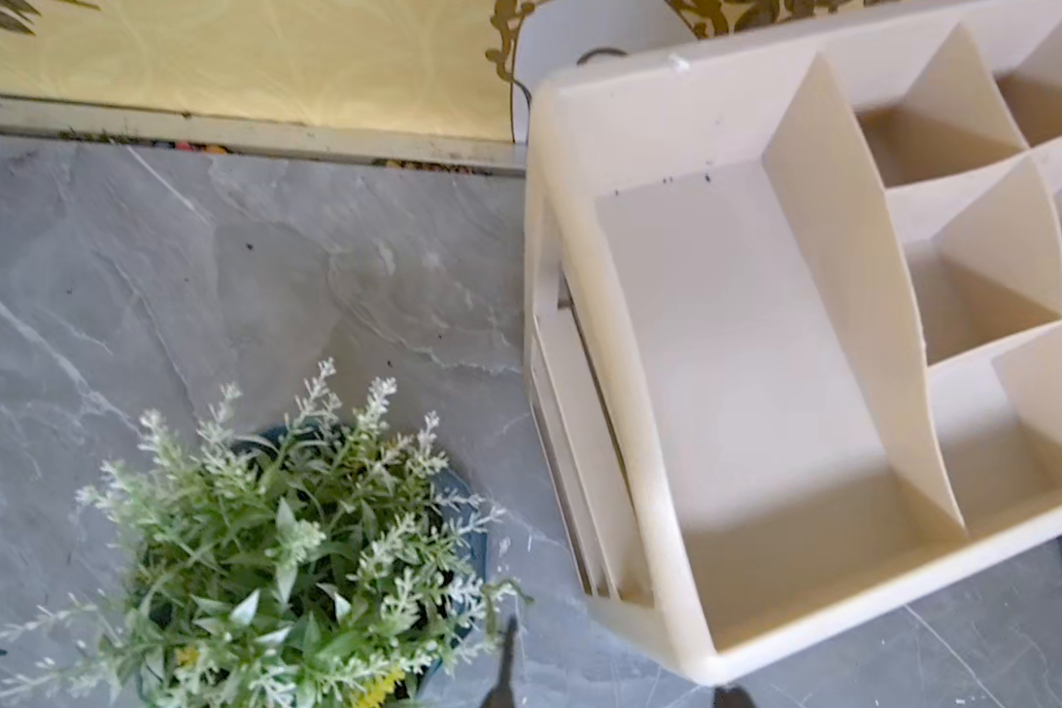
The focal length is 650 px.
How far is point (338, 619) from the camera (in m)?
0.229
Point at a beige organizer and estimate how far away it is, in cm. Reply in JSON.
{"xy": [875, 355], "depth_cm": 20.8}
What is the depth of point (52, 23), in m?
0.408
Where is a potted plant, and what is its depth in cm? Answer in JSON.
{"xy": [234, 634], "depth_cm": 21.7}
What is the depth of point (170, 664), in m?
0.238
